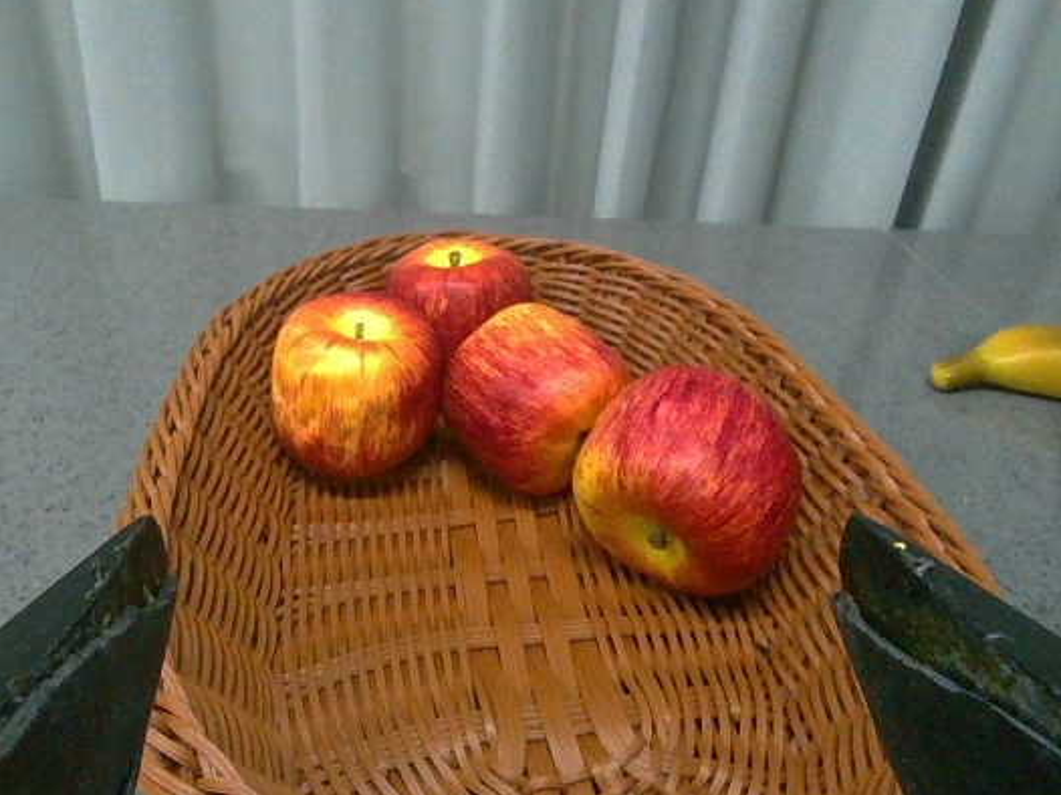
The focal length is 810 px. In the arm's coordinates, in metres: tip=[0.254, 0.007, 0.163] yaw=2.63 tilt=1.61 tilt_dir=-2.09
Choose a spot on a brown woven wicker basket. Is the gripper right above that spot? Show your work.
Brown woven wicker basket: at (410, 648)
Spot straight below the gripper: below the image
Offset right in the image: about -0.007 m
Offset up in the image: about 0.103 m
Image right, in the arm's axes = (cos(yaw), sin(yaw)) = (cos(2.63), sin(2.63)) = (-0.872, 0.490)
Image up, in the arm's axes = (-sin(yaw), cos(yaw)) = (-0.490, -0.872)
Move = offset right * image right + offset up * image up = -0.007 * (-0.872, 0.490) + 0.103 * (-0.490, -0.872) = (-0.044, -0.093) m
Goal = tip + move = (0.254, 0.007) + (-0.044, -0.093) = (0.210, -0.086) m
Distance to move = sqrt((-0.044)^2 + (-0.093)^2) = 0.103 m
Lined up (within 0.02 m)? 0.103 >= 0.02, so no
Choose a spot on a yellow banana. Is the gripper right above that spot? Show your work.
Yellow banana: at (1019, 358)
Spot straight below the gripper: below the image
Offset right in the image: about 0.317 m
Offset up in the image: about 0.294 m
Image right, in the arm's axes = (cos(yaw), sin(yaw)) = (cos(2.63), sin(2.63)) = (-0.872, 0.490)
Image up, in the arm's axes = (-sin(yaw), cos(yaw)) = (-0.490, -0.872)
Move = offset right * image right + offset up * image up = 0.317 * (-0.872, 0.490) + 0.294 * (-0.490, -0.872) = (-0.420, -0.101) m
Goal = tip + move = (0.254, 0.007) + (-0.420, -0.101) = (-0.166, -0.094) m
Distance to move = sqrt((-0.420)^2 + (-0.101)^2) = 0.432 m
Lined up (within 0.02 m)? 0.432 >= 0.02, so no
